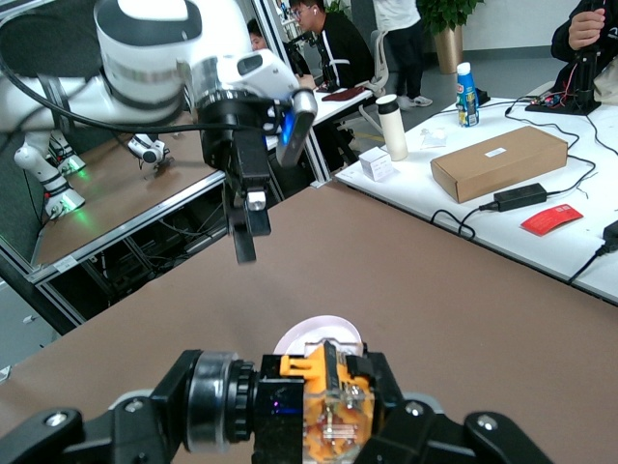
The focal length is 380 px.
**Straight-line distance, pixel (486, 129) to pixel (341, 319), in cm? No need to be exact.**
89 centimetres.

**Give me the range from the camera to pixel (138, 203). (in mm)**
1725 millimetres.

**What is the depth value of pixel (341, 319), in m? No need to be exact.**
0.77 metres.

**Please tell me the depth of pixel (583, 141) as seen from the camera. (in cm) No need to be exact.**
101 centimetres.

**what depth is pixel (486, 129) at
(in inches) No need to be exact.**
49 inches.

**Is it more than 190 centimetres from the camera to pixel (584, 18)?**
No.

